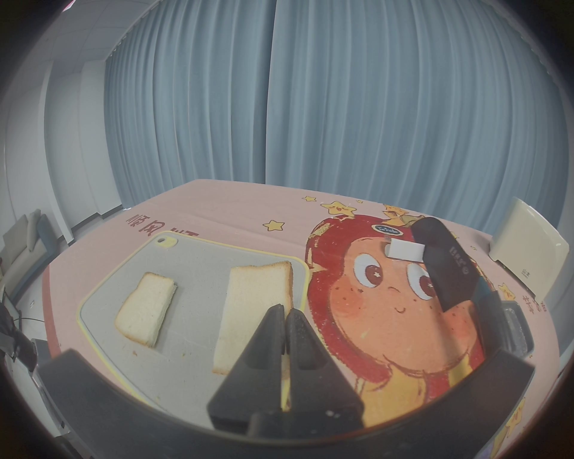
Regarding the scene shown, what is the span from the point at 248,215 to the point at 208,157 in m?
1.07

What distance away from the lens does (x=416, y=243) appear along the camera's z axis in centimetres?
18.9

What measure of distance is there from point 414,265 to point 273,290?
0.22 meters

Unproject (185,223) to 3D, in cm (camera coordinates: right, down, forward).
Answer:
(-19.2, -1.3, 26.2)

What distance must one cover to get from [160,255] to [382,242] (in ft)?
1.13

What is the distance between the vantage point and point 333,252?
0.21m

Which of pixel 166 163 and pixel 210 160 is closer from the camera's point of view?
pixel 210 160

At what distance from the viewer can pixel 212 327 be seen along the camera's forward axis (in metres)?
0.11

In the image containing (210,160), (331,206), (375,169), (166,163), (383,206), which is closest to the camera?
(331,206)

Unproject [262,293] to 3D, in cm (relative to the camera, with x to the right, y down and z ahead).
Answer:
(-1.7, 4.2, 10.0)

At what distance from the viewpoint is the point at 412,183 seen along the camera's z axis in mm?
713

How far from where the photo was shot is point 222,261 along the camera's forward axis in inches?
7.26

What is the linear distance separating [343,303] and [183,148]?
153.8 centimetres

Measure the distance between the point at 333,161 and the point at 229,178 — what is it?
2.389 feet

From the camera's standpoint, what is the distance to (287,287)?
0.329 feet

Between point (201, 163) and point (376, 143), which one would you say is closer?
point (376, 143)

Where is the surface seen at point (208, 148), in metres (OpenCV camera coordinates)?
(-0.592, -0.610, 1.014)

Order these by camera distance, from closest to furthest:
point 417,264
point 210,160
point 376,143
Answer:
point 417,264 < point 376,143 < point 210,160

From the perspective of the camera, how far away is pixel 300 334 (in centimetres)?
6.6

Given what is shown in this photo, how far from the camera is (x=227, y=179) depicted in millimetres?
1092

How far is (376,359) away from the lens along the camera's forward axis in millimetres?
94

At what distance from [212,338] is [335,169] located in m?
0.91

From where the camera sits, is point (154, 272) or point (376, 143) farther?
point (376, 143)
